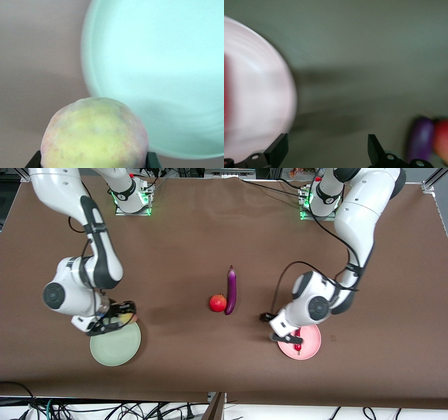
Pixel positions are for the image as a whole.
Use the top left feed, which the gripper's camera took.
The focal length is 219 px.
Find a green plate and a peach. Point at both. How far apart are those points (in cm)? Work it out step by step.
Green plate: pixel (195, 58), depth ~ 23.7 cm
Peach: pixel (94, 154), depth ~ 11.8 cm
Offset in the image plane ~ 11.9 cm
Depth offset = 23.7 - 11.8 = 11.9 cm
Total distance = sqrt(offset in the image plane**2 + depth offset**2) = sqrt(11.9**2 + 11.9**2) = 16.8 cm
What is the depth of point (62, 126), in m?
0.129
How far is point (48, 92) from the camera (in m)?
0.268
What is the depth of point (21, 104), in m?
0.276
